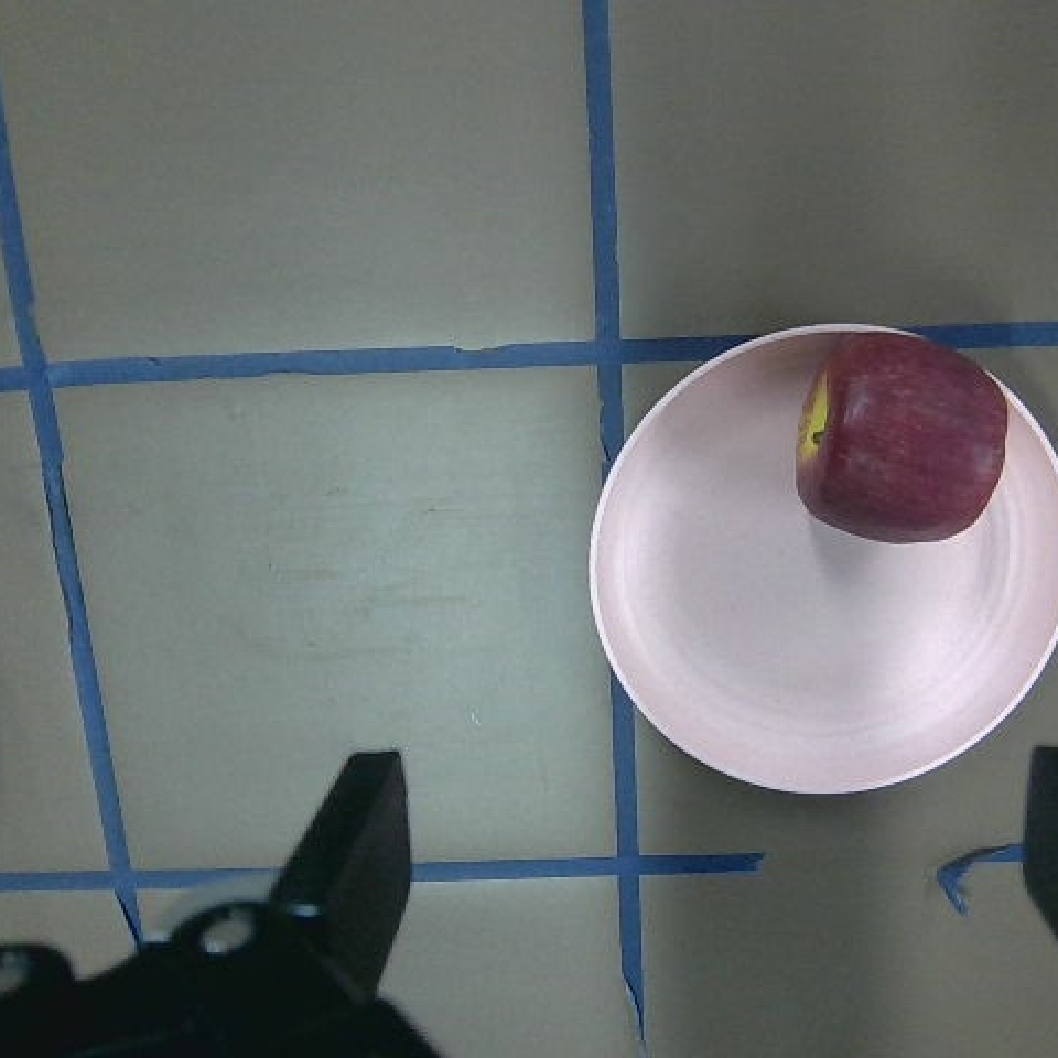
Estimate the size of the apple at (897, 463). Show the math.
Real size ≈ 7.5 cm
Opposite edges: (885, 541), (919, 337)
Apparent size = sqrt((919 - 885)^2 + (541 - 337)^2) = 207 px
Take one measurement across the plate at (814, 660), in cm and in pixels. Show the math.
Real size ≈ 19.7 cm
Opposite edges: (617, 459), (1040, 666)
Apparent size = sqrt((1040 - 617)^2 + (666 - 459)^2) = 471 px
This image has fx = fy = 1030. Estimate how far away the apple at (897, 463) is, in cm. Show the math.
Depth = focal length * real size / apparent size = 1030 * 7.5 / 207 = 37.3 cm
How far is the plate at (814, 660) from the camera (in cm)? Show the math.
Depth = focal length * real size / apparent size = 1030 * 19.7 / 471 = 43.1 cm
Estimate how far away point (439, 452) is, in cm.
43.7
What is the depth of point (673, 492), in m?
0.431
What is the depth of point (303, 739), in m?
0.468
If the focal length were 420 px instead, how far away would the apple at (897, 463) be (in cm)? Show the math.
Depth = focal length * real size / apparent size = 420 * 7.5 / 207 = 15.2 cm
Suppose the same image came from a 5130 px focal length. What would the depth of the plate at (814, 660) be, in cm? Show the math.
Depth = focal length * real size / apparent size = 5130 * 19.7 / 471 = 214.6 cm
